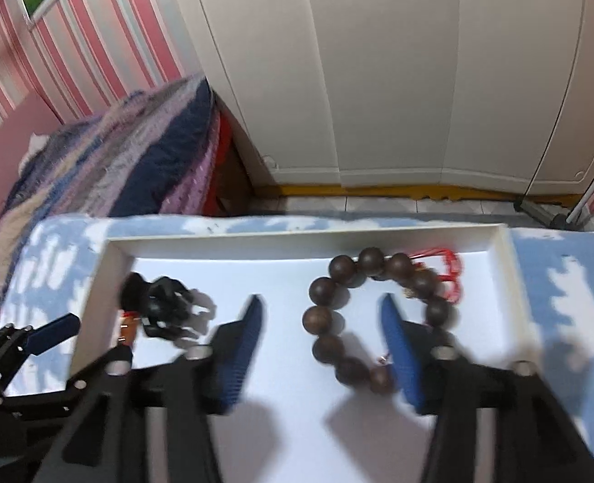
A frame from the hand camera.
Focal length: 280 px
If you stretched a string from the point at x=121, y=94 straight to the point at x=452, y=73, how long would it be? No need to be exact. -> ~204 cm
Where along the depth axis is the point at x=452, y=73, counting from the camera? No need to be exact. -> ~61 cm
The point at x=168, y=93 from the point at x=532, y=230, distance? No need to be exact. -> ~137 cm
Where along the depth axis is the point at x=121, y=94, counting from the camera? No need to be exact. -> ~153 cm
